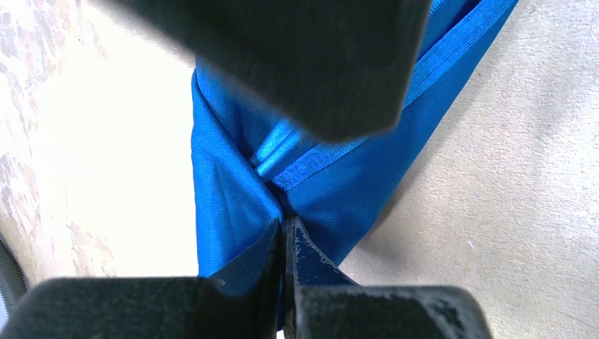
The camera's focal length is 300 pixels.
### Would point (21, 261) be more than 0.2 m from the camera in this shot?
Yes

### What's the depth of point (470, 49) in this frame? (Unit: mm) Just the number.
98

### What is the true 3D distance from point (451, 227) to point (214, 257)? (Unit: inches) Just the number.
4

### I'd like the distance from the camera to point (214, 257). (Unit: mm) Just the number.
141

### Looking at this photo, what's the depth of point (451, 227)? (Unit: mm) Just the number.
122

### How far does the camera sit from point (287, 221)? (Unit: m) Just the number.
0.14

